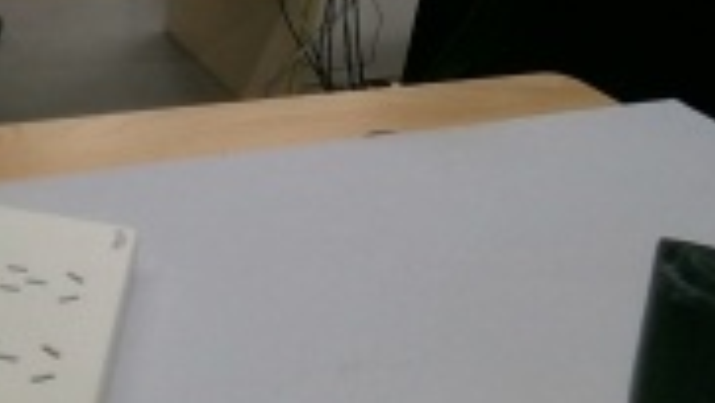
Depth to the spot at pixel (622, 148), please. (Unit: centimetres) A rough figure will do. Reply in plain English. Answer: The spot at pixel (622, 148) sits 62 centimetres from the camera.
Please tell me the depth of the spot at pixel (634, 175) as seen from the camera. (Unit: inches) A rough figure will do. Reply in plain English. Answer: From the viewpoint of this photo, the spot at pixel (634, 175) is 23 inches away.
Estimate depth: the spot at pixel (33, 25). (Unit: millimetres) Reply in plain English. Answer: The camera is separated from the spot at pixel (33, 25) by 2181 millimetres.
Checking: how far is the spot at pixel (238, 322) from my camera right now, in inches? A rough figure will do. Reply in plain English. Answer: The camera is separated from the spot at pixel (238, 322) by 14 inches.
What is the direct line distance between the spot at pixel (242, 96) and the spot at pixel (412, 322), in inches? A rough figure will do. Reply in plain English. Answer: In the real scene, the spot at pixel (242, 96) and the spot at pixel (412, 322) are separated by 67 inches, point to point.
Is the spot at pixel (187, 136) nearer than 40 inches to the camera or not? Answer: Yep
